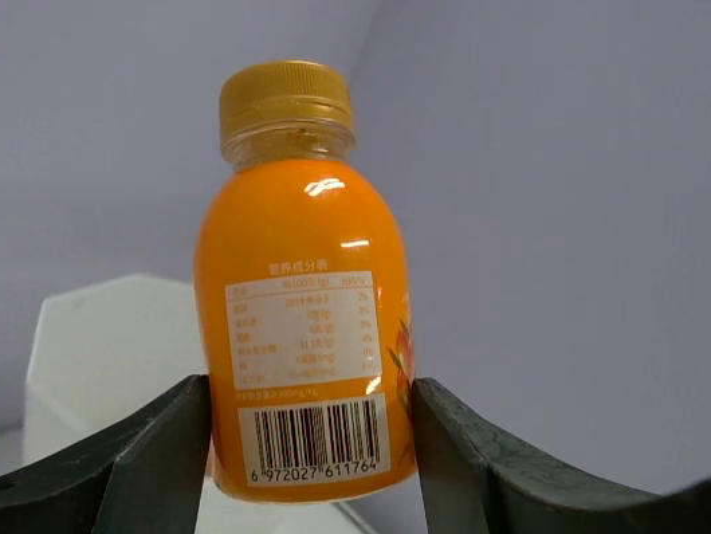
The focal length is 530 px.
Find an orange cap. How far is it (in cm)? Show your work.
Pixel: (285, 97)
Edge pixels: (219, 106), (348, 96)
Size in the image = √((348 - 219)² + (106 - 96)²) = 129 px
Physical size ≈ 3.7 cm
Depth = focal length · physical size / size in the image = 530 · 3.7 / 129 = 15.2 cm
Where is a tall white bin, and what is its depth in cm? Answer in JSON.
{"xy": [101, 349], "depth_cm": 40.6}
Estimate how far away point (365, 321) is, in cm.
12.9
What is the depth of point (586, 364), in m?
0.537
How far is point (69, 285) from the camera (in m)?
0.544
